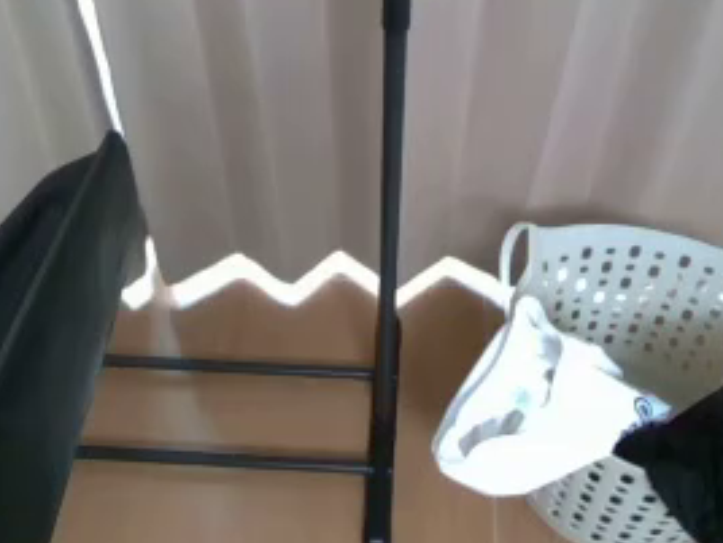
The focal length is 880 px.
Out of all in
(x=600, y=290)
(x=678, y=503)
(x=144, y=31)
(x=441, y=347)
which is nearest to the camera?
(x=678, y=503)

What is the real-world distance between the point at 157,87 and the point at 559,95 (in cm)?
55.3

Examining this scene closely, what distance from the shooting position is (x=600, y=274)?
4.191ft

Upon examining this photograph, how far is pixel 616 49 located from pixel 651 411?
467mm

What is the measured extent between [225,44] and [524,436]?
2.065 feet

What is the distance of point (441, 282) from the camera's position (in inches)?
62.32

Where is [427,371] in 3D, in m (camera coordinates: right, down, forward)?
(0.111, 0.162, 1.461)

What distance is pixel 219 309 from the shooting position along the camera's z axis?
1.540 m

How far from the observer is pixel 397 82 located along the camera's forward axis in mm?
843

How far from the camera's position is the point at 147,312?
1534mm

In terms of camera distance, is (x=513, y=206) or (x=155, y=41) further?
(x=513, y=206)

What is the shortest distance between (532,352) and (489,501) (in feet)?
1.192

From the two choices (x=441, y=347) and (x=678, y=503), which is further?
(x=441, y=347)

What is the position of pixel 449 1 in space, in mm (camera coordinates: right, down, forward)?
(113, -344, 1100)

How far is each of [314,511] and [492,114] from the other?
634mm

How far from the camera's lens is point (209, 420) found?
1.400 m

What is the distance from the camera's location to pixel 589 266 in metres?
1.264

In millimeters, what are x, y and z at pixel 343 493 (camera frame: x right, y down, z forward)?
(-24, 325, 1326)

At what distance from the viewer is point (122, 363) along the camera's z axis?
1.457 m

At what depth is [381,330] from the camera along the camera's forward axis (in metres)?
1.165

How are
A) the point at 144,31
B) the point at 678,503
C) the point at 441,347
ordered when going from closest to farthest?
the point at 678,503 < the point at 144,31 < the point at 441,347

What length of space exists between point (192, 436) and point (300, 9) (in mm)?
669

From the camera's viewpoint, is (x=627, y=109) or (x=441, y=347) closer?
(x=627, y=109)
